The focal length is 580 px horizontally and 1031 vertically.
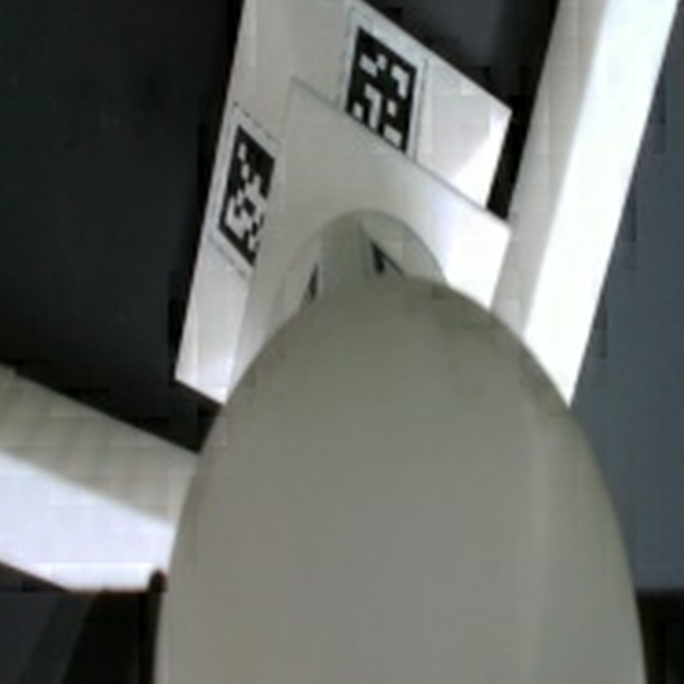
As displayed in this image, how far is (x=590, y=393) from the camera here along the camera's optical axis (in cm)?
21.8

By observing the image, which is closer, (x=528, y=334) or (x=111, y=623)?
(x=111, y=623)

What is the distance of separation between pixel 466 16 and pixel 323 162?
8.2 centimetres

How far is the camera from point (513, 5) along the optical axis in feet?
0.620

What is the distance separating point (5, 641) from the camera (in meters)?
0.215

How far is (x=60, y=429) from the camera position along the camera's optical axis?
0.607ft

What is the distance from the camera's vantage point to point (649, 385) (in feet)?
0.722

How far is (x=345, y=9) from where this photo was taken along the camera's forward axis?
0.175 metres

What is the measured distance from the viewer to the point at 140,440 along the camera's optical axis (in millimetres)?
197

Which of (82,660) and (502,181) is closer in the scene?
(82,660)

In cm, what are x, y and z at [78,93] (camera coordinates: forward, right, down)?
(18.2, -8.2, -4.4)

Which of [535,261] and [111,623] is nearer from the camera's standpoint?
[111,623]

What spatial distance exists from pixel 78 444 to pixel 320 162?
10.3 cm

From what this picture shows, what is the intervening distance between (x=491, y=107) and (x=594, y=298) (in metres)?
0.046

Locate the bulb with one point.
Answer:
[393,506]

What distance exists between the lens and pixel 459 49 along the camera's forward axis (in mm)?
190

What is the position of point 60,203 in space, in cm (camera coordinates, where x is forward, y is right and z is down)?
(18.8, -9.1, -2.5)

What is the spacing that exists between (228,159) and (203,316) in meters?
0.030
